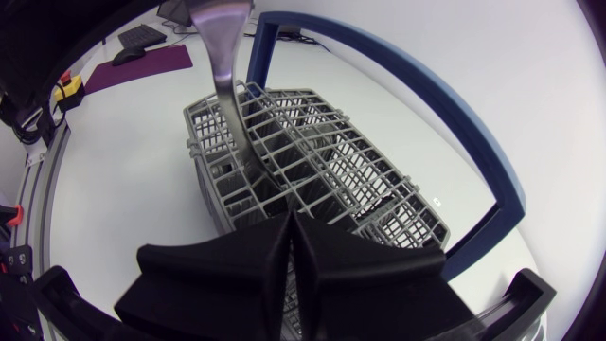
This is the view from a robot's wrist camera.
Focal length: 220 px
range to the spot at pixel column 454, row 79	17.7 inches
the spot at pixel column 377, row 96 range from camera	23.3 inches
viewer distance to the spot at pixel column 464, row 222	12.1 inches
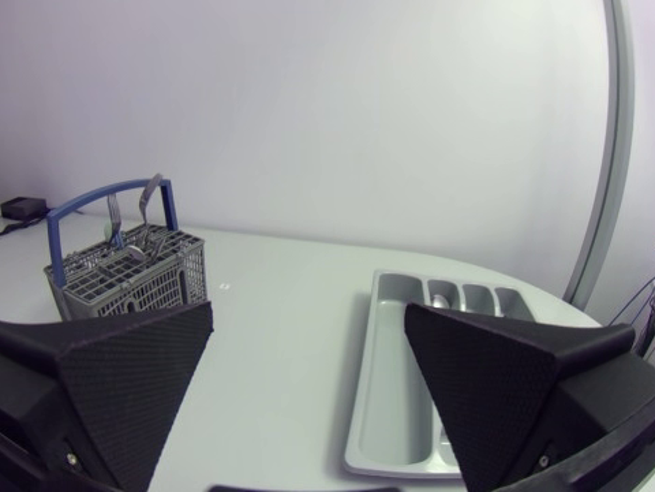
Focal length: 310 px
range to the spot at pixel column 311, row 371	15.0 inches
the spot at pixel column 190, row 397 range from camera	12.2 inches
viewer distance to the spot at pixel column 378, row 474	8.8 inches
